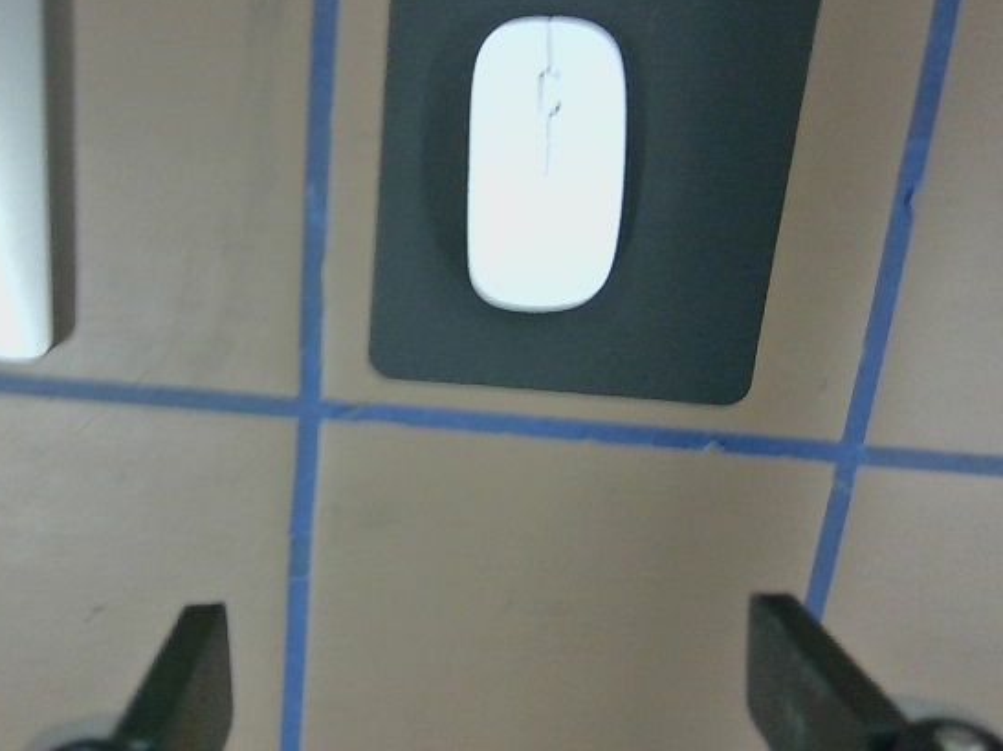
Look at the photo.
Q: Looking at the mouse, how wide is it?
A: About 0.059 m.
Q: Give the true size of the mouse along its longest axis.
A: Estimated 0.112 m.
Q: What's the z-distance of the mouse from the camera?
A: Somewhere near 0.314 m.
